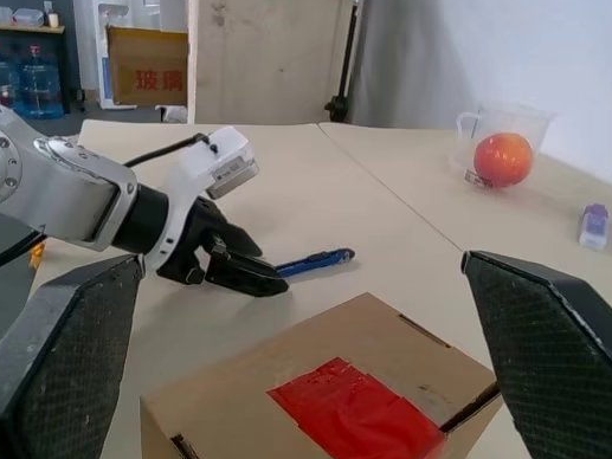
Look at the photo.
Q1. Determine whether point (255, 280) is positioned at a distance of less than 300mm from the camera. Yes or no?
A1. No

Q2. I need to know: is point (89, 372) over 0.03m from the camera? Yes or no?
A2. Yes

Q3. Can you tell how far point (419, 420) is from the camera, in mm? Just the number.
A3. 194

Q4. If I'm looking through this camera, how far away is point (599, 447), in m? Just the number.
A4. 0.064

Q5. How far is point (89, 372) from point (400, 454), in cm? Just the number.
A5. 14.2

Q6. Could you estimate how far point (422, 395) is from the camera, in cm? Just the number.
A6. 21.1

